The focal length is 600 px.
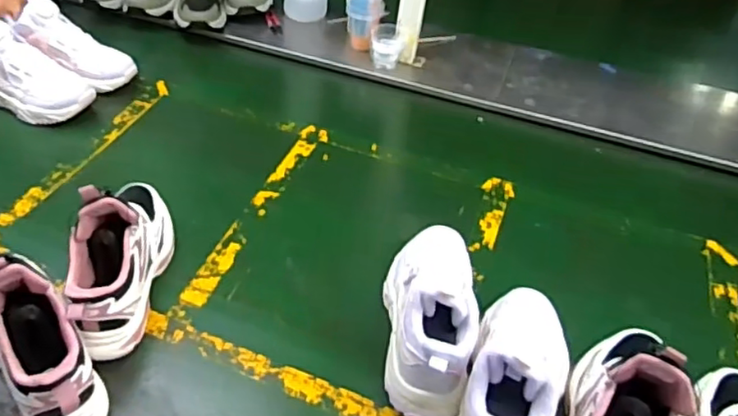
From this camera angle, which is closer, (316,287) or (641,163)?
(316,287)

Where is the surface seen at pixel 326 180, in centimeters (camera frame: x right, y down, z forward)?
(-6.7, -4.3, 93.3)

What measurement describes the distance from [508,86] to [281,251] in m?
0.59

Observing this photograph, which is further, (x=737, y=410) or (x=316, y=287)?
(x=316, y=287)

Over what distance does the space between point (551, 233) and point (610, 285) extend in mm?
105

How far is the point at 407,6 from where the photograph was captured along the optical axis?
3.643ft

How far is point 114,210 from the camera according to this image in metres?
0.65

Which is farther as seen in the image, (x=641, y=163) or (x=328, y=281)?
(x=641, y=163)

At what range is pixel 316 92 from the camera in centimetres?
133.9

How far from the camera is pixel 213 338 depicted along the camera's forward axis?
0.70m

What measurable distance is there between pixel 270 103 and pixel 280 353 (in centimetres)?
77.5

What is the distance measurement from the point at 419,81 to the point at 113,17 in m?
0.66

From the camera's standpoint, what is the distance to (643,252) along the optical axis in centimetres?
91.0

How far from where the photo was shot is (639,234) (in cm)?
93.7

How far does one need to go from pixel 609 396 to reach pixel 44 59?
3.152 ft

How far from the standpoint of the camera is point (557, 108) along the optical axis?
1129mm

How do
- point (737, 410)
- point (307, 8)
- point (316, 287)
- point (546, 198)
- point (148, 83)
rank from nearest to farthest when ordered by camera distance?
point (737, 410)
point (316, 287)
point (546, 198)
point (148, 83)
point (307, 8)

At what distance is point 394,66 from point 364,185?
0.33 m

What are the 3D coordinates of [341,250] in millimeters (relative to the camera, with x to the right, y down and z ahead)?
(-40, 58, 835)

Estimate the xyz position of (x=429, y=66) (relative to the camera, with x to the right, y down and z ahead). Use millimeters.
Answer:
(117, -278, 1187)

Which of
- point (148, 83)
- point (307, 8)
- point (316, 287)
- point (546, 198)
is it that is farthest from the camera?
point (307, 8)

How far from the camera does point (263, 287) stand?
30.29 inches

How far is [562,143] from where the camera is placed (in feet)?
3.48
